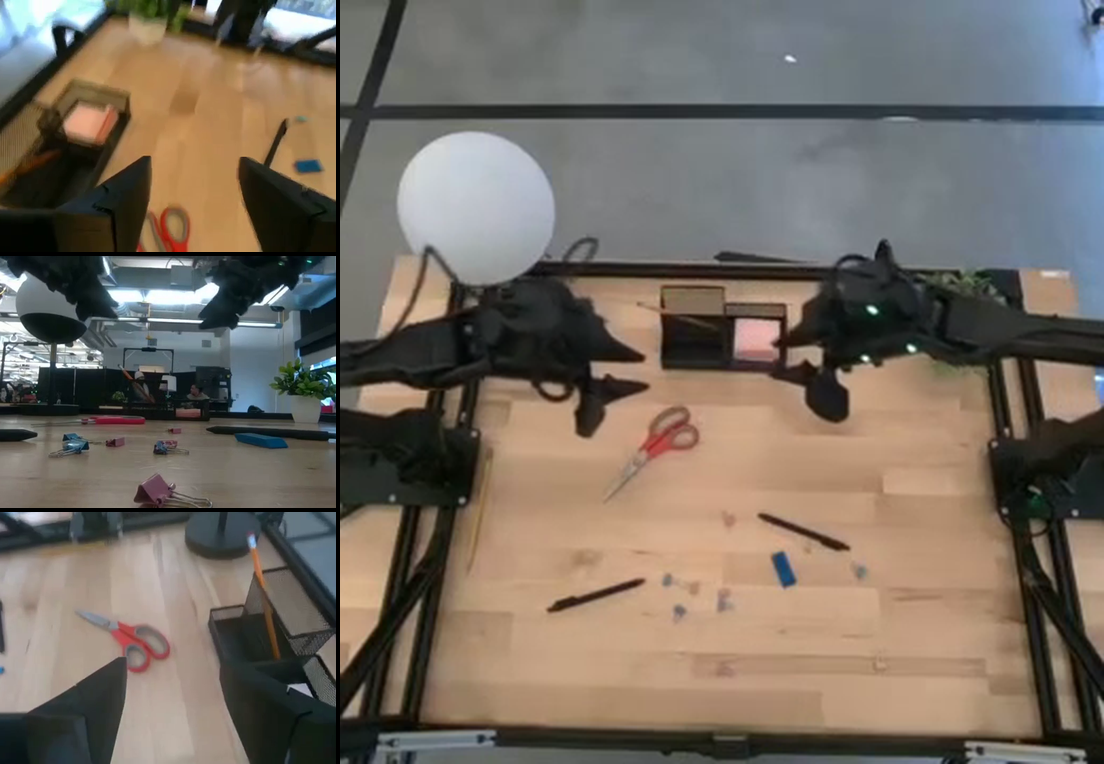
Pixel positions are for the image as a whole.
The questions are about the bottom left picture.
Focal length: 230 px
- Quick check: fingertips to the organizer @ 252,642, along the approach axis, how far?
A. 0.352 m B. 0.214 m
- B. 0.214 m
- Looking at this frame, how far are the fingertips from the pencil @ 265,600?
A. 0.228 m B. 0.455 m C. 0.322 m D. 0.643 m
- A. 0.228 m
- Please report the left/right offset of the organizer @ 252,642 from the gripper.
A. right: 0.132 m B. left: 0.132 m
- A. right: 0.132 m
